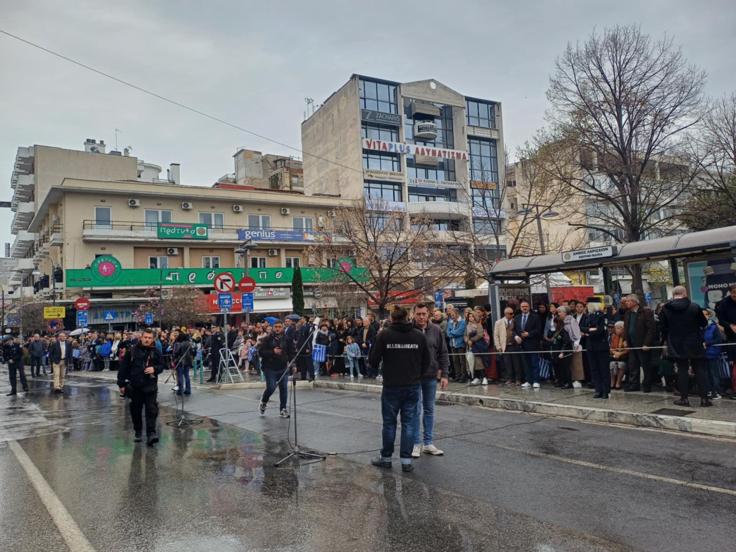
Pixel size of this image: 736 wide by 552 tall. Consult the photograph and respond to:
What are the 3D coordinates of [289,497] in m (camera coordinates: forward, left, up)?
(5.33, 0.76, -2.16)

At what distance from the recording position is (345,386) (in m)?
14.9

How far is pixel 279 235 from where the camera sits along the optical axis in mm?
47656

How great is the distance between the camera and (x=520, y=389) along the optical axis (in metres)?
11.7

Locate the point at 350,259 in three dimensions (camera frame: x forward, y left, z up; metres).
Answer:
(30.48, 0.99, 0.91)

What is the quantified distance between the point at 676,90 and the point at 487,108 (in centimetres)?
4624

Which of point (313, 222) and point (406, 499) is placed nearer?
point (406, 499)

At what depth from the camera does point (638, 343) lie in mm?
10188

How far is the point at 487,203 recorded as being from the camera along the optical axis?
58031 mm

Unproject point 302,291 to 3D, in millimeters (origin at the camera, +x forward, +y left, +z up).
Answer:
(36000, 4335, -1051)

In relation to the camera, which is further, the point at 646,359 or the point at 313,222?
the point at 313,222

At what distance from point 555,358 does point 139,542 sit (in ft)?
30.9

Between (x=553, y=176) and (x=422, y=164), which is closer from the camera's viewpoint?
(x=553, y=176)

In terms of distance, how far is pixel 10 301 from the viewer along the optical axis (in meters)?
70.6

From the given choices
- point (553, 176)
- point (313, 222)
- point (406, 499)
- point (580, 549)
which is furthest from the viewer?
point (313, 222)

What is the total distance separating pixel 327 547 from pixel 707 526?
2.95 m

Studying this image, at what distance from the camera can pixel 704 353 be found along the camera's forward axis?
28.0ft

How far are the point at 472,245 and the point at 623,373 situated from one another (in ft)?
62.5

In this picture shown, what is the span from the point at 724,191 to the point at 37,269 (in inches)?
2230

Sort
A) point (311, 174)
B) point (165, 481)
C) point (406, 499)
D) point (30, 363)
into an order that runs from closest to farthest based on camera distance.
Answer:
point (406, 499)
point (165, 481)
point (30, 363)
point (311, 174)

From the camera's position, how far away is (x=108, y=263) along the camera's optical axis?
40000mm

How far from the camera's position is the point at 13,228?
66812mm

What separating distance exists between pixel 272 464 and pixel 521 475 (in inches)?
114
